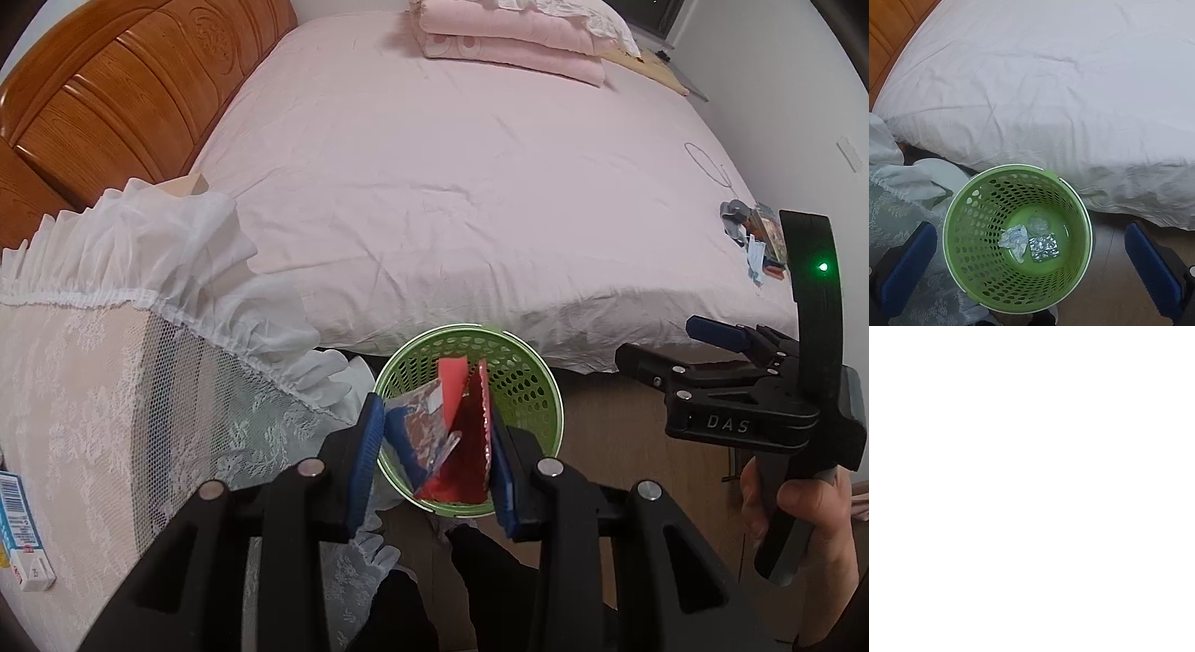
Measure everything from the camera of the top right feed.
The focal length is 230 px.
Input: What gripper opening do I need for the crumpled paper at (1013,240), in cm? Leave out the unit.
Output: 7.7
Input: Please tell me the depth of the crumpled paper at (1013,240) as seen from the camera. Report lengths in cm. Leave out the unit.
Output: 59.5
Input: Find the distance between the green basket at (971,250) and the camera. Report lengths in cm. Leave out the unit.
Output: 45.4
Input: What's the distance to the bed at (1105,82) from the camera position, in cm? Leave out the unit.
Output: 46.0
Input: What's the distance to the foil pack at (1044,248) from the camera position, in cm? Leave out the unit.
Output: 57.6
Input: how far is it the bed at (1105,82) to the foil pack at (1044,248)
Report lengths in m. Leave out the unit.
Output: 0.438
